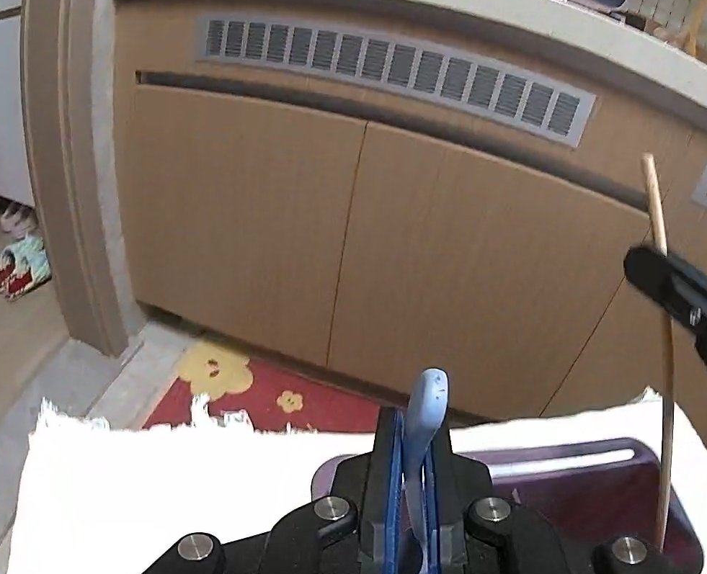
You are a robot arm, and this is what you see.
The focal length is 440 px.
The estimated depth of pixel 561,560 from the camera is 6 centimetres.
The distance of pixel 275,313 from pixel 627,526 is about 76 centimetres.
From the lens, pixel 393,469 is about 9 centimetres away.
The distance from the camera to pixel 323,329 is 86 centimetres.
In camera coordinates, pixel 627,526 has a depth of 18 centimetres.
Pixel 524,459 lies at roughly 19 centimetres from the camera.
